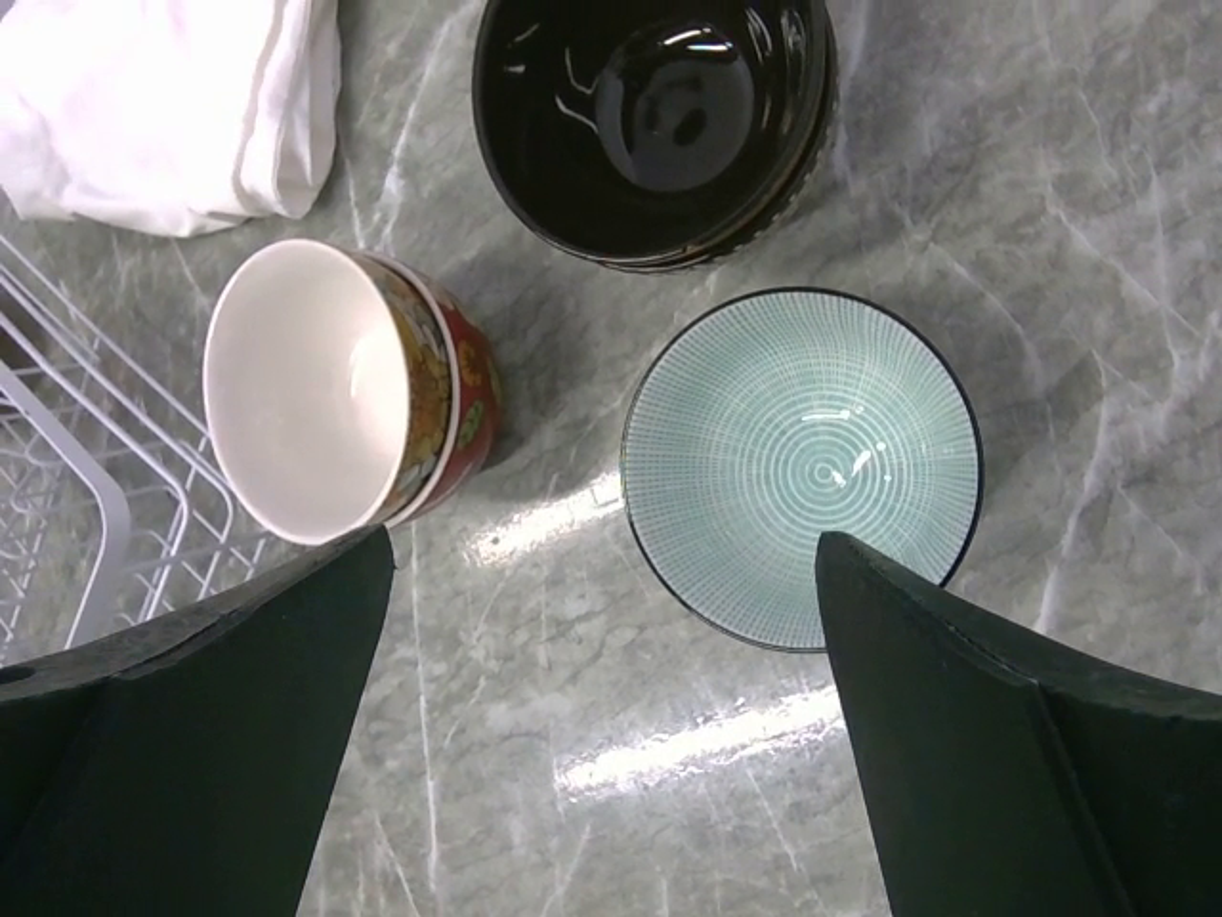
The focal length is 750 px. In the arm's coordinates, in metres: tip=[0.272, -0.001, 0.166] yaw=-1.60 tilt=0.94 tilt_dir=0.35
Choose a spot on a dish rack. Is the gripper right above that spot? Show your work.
Dish rack: at (125, 526)
Going straight down, the gripper lands at: (790, 495)
Error right in the image ≈ -0.240 m
Error up in the image ≈ -0.013 m
Image right, in the arm's axes = (cos(yaw), sin(yaw)) = (cos(-1.60), sin(-1.60)) = (-0.029, -1.000)
Image up, in the arm's axes = (-sin(yaw), cos(yaw)) = (1.000, -0.029)
Move = error right × image right + error up × image up = -0.240 × (-0.029, -1.000) + (-0.013) × (1.000, -0.029) = (-0.006, 0.240) m
Target = tip + move = (0.272, -0.001) + (-0.006, 0.240) = (0.266, 0.239) m
Distance to move = √((-0.006)² + 0.240²) = 0.240 m
Lined up (within 0.02 m)? 0.240 ≥ 0.02, so no
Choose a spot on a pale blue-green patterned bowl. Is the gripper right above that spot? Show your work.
Pale blue-green patterned bowl: at (799, 415)
Going straight down, the gripper lands at: (790, 495)
Error right in the image ≈ 0.003 m
Error up in the image ≈ 0.029 m
Image right, in the arm's axes = (cos(yaw), sin(yaw)) = (cos(-1.60), sin(-1.60)) = (-0.029, -1.000)
Image up, in the arm's axes = (-sin(yaw), cos(yaw)) = (1.000, -0.029)
Move = error right × image right + error up × image up = 0.003 × (-0.029, -1.000) + 0.029 × (1.000, -0.029) = (0.029, -0.004) m
Target = tip + move = (0.272, -0.001) + (0.029, -0.004) = (0.301, -0.005) m
Distance to move = √(0.029² + (-0.004)²) = 0.029 m
Lined up (within 0.02 m)? 0.029 ≥ 0.02, so no
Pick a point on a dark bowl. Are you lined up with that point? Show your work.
Dark bowl: at (652, 128)
Going straight down, the gripper lands at: (790, 495)
Error right in the image ≈ -0.043 m
Error up in the image ≈ 0.131 m
Image right, in the arm's axes = (cos(yaw), sin(yaw)) = (cos(-1.60), sin(-1.60)) = (-0.029, -1.000)
Image up, in the arm's axes = (-sin(yaw), cos(yaw)) = (1.000, -0.029)
Move = error right × image right + error up × image up = -0.043 × (-0.029, -1.000) + 0.131 × (1.000, -0.029) = (0.132, 0.039) m
Target = tip + move = (0.272, -0.001) + (0.132, 0.039) = (0.404, 0.038) m
Distance to move = √(0.132² + 0.039²) = 0.138 m
Lined up (within 0.02 m)? 0.138 ≥ 0.02, so no
